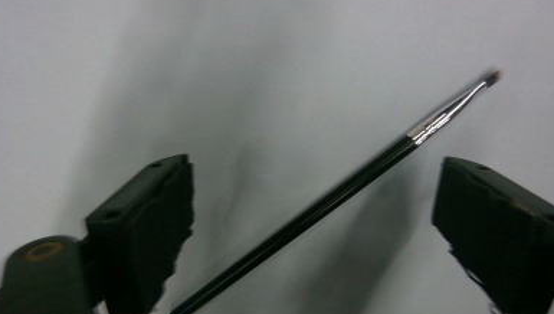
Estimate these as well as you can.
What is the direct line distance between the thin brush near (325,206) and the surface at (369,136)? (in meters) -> That's roughly 0.030 meters.
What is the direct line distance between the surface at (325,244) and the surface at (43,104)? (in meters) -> That's roughly 0.125 meters.
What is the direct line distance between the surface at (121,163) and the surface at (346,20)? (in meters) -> That's roughly 0.101 meters.
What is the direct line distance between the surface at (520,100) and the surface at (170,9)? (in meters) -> That's roughly 0.128 meters.
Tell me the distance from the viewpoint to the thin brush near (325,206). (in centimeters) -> 11.5 centimeters.
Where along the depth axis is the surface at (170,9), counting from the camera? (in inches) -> Maybe 4.6 inches.
